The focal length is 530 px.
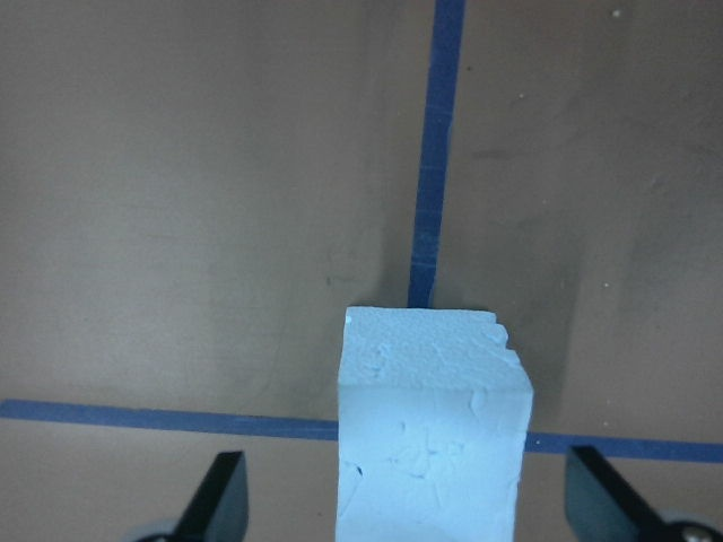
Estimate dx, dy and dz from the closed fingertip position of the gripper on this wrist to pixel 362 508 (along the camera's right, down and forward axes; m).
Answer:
(-0.012, 0.017, 0.005)

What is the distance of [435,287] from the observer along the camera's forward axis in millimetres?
205

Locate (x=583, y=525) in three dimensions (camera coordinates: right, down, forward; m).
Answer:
(0.056, 0.065, 0.134)

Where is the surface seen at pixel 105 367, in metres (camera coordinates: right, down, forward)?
(-0.108, 0.040, 0.219)

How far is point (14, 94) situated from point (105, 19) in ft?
0.14

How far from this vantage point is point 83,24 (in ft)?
0.59

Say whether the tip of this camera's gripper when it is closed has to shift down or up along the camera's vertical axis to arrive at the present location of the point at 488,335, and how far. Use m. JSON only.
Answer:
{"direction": "up", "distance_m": 0.035}

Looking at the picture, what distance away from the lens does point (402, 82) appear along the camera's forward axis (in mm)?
183

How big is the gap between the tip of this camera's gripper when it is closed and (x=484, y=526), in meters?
0.04

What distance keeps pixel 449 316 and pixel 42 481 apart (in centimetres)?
19.8

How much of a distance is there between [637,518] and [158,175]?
181 mm

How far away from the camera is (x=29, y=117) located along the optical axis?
189mm

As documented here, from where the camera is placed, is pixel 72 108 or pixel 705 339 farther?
pixel 705 339

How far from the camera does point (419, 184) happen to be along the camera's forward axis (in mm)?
194

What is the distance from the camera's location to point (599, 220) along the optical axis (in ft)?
0.64

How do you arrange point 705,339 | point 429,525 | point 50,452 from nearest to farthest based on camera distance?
point 429,525 < point 705,339 < point 50,452

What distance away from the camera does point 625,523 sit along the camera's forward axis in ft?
0.36

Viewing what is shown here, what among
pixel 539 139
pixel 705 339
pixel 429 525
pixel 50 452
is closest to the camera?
pixel 429 525

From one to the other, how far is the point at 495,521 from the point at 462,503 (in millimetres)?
12

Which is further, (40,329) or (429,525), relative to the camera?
(40,329)

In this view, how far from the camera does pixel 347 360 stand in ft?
0.55

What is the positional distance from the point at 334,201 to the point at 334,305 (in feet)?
0.14

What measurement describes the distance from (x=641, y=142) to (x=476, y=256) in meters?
0.07

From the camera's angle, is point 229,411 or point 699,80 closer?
point 699,80

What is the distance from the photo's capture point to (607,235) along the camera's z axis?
198 mm

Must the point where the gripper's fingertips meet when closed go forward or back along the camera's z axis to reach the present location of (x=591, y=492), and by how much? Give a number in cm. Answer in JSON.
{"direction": "back", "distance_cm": 3.2}

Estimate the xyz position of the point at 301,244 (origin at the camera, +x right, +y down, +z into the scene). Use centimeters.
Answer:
(-2.4, -1.0, 20.1)
